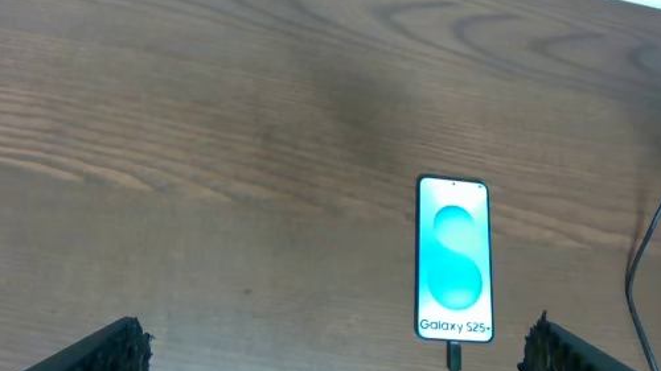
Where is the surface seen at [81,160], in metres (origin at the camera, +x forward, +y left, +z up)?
(0.393, 0.226, 0.023)

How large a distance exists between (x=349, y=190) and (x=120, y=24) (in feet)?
0.946

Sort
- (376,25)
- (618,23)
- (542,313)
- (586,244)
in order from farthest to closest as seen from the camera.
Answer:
1. (618,23)
2. (376,25)
3. (586,244)
4. (542,313)

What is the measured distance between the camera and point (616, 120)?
0.504 metres

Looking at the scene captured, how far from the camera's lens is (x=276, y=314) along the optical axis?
14.85 inches

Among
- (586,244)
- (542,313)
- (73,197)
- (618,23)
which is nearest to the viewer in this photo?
(73,197)

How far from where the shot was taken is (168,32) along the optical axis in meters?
0.448

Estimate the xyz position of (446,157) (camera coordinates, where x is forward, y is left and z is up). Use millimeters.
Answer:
(452, -122, 29)

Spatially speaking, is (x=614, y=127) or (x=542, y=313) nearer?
(x=542, y=313)

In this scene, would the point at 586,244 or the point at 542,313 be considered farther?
the point at 586,244

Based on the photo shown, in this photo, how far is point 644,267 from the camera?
1.469 ft

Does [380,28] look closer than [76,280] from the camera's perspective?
No

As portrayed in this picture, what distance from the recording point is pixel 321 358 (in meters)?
0.372

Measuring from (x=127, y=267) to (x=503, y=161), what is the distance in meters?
0.385

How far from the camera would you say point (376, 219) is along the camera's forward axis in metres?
0.418

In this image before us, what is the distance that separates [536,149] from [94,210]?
17.76 inches

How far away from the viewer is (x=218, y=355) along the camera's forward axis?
0.360 metres

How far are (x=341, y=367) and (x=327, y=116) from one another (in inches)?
9.52

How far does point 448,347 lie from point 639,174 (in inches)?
12.26

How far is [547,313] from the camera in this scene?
0.415 m

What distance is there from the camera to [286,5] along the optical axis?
0.480 m

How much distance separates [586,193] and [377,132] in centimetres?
24.3

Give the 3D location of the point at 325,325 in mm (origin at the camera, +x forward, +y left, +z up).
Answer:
(380, 4, -125)
